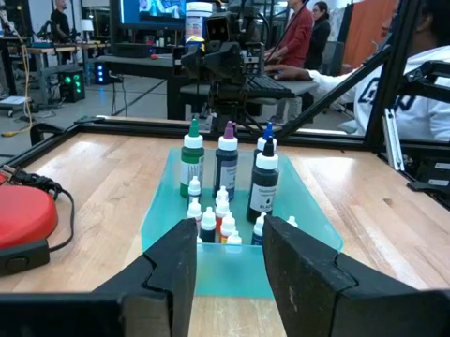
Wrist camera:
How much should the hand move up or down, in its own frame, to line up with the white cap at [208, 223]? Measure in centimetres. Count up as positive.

-12.3

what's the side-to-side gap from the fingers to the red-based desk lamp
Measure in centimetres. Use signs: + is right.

-25.1

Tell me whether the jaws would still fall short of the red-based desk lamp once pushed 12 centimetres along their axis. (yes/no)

Yes

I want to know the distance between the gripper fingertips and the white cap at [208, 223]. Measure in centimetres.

25.0

